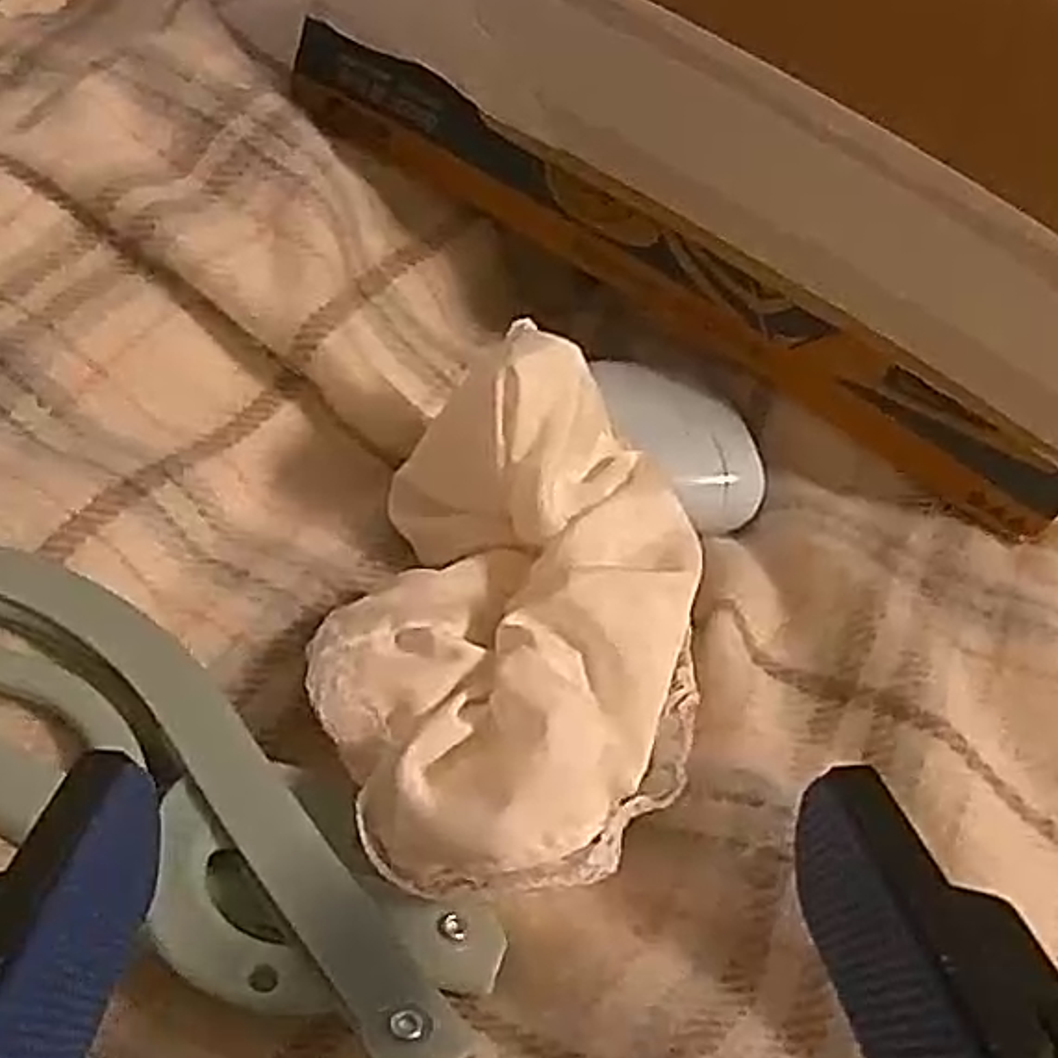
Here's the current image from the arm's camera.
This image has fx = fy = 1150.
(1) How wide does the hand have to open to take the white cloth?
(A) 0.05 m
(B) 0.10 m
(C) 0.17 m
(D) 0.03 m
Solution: A
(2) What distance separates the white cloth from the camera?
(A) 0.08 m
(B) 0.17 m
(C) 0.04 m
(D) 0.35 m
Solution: B
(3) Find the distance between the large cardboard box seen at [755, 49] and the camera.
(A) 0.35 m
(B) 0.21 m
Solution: B
